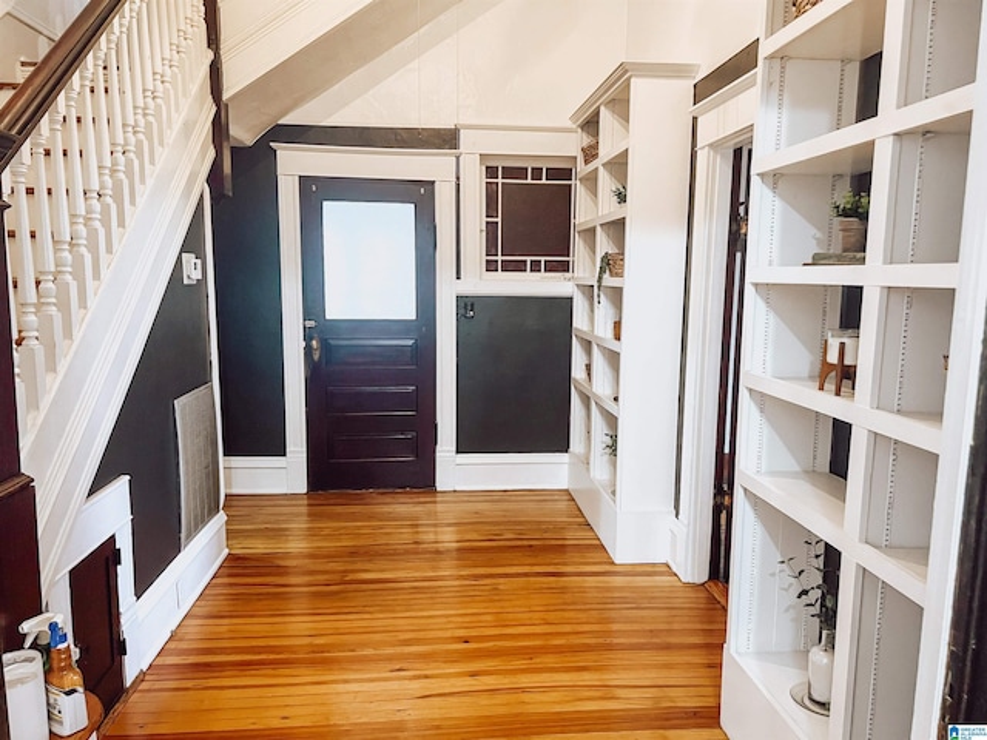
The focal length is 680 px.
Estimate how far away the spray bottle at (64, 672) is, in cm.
151.3
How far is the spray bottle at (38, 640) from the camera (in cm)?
152.8
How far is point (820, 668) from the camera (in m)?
1.862
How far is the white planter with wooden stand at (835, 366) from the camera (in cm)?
171.3
